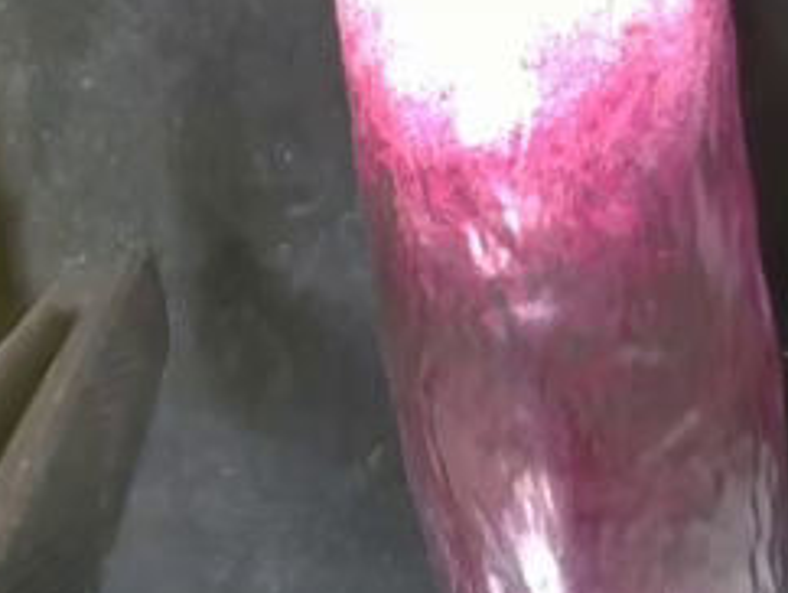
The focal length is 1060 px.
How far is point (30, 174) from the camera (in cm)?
12.7
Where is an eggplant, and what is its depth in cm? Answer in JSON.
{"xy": [535, 34], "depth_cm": 8.9}
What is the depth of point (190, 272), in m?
0.13
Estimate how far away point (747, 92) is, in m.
0.12
